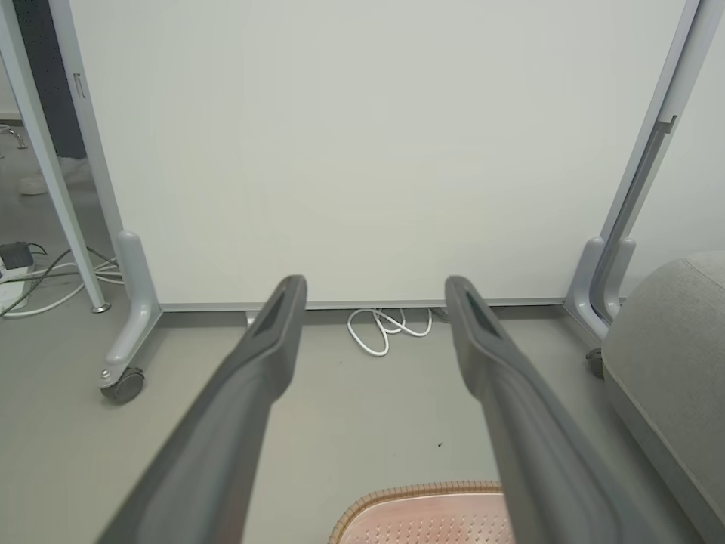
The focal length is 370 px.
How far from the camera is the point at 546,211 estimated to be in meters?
0.715

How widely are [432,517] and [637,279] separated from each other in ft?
2.478

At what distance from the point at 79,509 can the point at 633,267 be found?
1110 mm

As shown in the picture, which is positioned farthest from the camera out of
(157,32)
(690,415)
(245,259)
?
(245,259)

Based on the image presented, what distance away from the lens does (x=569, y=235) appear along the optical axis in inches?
29.43

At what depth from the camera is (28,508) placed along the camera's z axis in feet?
1.664

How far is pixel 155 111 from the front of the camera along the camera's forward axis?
583 mm

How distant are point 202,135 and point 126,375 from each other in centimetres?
42.8

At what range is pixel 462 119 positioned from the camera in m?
0.612

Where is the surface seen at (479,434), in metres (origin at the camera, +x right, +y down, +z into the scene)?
(0.201, 0.277, 0.619)

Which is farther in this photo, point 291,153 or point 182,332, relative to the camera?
point 182,332

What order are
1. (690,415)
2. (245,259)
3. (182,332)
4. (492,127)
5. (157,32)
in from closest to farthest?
(690,415), (157,32), (492,127), (245,259), (182,332)

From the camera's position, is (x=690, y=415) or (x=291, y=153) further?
(x=291, y=153)

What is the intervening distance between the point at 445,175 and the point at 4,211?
163.3 centimetres

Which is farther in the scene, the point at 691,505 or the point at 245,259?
the point at 245,259

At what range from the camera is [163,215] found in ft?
2.213

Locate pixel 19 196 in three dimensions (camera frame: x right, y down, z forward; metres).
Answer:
(-1.365, -0.303, 1.483)

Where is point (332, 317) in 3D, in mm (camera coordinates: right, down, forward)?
(-68, 107, 873)

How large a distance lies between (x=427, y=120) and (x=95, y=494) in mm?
754

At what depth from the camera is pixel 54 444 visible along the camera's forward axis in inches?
23.19

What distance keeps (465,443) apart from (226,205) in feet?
1.912

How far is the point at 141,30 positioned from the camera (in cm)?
52.5

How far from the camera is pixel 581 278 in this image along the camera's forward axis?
805 millimetres
